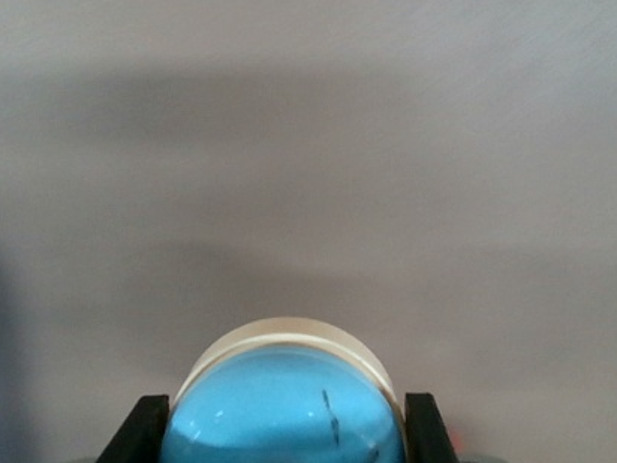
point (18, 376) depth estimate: 0.29m
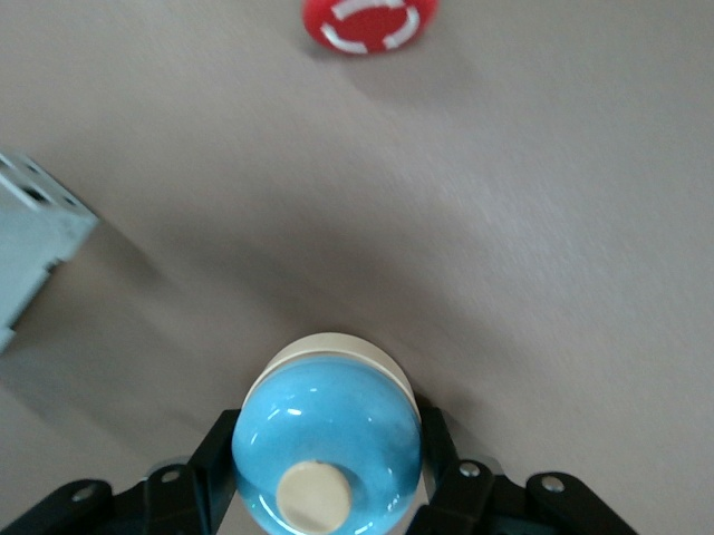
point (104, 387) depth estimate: 0.16m
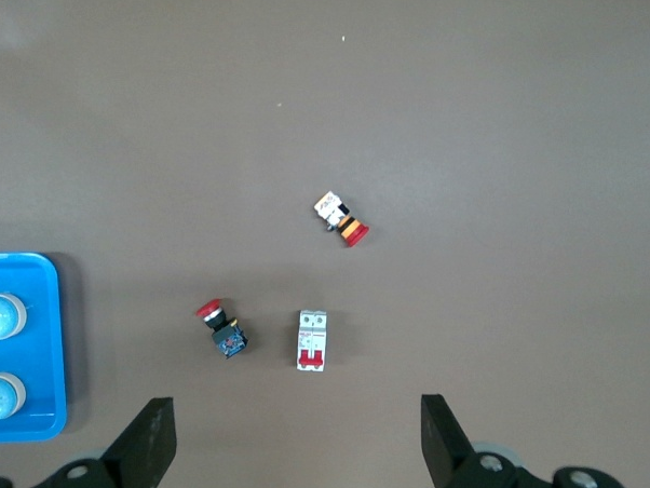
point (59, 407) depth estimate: 0.57m
